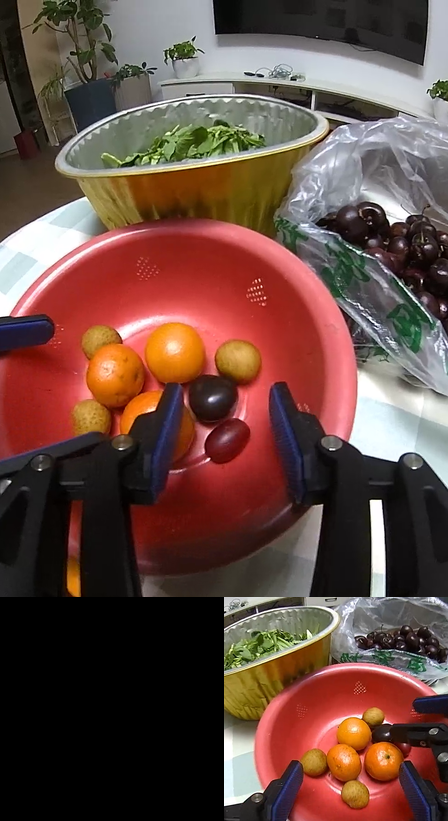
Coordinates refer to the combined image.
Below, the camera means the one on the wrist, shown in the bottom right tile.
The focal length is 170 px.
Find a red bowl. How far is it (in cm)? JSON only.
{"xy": [290, 719], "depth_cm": 17.0}
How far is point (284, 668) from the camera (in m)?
0.161
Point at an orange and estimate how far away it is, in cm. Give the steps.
Position in the image: (344, 762)
Edge pixels: (338, 744), (349, 781)
Span in the image = sqrt((349 - 338)^2 + (781 - 744)^2) = 39 px
True span ≈ 3.6 cm
Depth = focal length * true span / span in the image = 170 * 3.6 / 39 = 15.7 cm
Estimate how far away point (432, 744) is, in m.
0.105
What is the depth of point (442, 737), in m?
0.098
